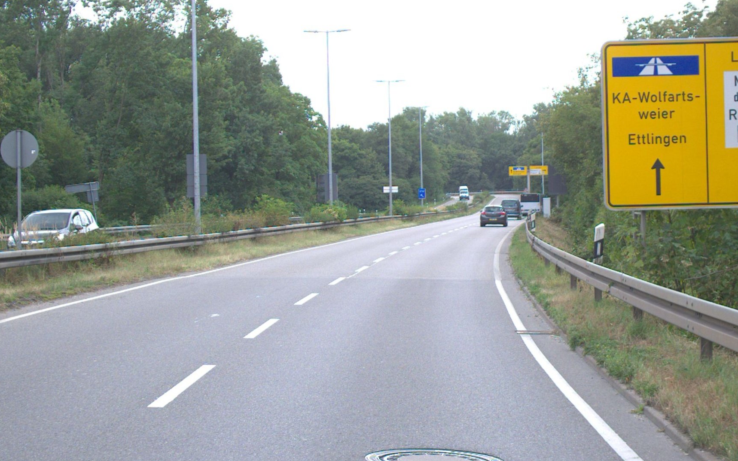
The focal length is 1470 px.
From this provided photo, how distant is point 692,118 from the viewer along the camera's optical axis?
19.7 metres

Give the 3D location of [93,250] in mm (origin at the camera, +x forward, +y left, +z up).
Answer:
(31190, 5835, -408)

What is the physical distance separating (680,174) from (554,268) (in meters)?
12.5

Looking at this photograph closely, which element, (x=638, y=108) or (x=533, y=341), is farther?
(x=638, y=108)

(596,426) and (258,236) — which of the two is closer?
(596,426)

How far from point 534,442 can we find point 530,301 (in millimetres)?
15220

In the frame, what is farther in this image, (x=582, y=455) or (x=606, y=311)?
(x=606, y=311)

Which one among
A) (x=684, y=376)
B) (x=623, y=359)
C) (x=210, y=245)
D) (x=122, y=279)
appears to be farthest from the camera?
(x=210, y=245)

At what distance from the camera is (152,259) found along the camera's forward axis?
3568 cm

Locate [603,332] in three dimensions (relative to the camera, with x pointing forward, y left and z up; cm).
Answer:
(1637, -261, -112)

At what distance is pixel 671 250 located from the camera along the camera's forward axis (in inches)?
1628

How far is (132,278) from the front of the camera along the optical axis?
28254 mm

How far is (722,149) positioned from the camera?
19701mm

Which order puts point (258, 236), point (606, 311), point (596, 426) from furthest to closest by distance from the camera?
point (258, 236), point (606, 311), point (596, 426)

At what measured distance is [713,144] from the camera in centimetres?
1970

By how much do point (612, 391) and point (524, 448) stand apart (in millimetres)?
3235

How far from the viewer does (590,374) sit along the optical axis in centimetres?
1441

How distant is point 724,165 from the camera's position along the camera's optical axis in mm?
19703

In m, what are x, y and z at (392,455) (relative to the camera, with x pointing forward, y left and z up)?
(9.44, -0.15, -1.43)

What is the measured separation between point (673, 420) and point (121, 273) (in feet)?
64.9

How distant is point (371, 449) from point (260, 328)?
9.48 meters

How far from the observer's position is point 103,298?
24.3 metres

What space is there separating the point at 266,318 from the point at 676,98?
6.38 metres
